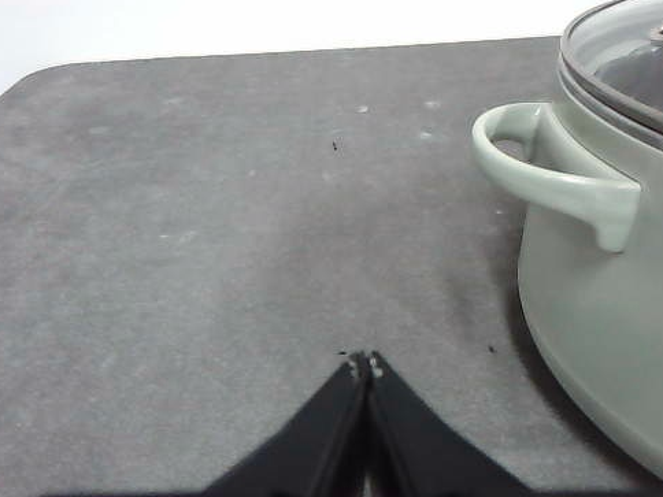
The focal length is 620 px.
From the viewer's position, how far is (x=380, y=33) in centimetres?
74.5

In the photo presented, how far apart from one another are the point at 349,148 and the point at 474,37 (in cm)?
34.1

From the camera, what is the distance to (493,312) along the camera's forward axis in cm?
32.1

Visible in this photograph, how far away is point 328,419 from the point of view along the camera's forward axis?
99 millimetres

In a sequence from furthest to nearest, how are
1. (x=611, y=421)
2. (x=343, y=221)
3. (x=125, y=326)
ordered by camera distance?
1. (x=343, y=221)
2. (x=125, y=326)
3. (x=611, y=421)

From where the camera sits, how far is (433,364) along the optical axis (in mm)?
294

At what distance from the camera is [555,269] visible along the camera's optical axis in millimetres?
231

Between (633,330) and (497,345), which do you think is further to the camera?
(497,345)

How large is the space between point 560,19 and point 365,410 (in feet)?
2.471

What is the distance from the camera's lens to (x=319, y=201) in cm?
43.3

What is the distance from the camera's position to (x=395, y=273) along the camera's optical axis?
1.169 ft

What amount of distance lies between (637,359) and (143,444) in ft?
0.648

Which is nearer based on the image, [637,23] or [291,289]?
[637,23]

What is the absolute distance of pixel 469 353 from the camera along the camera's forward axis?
29.8 centimetres

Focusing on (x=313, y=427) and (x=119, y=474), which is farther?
(x=119, y=474)

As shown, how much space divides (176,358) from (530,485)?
0.174 metres

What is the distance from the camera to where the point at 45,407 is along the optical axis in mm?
292

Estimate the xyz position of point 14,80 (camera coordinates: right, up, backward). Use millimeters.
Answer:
(-376, 201, -765)

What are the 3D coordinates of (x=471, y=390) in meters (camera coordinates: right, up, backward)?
(0.063, -0.064, -0.278)

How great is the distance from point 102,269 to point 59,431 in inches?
4.95

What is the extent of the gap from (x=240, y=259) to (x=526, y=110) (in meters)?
0.204

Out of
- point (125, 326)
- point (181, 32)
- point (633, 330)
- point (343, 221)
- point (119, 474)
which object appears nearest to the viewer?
point (633, 330)

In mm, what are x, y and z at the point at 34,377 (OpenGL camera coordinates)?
(-142, -62, -308)
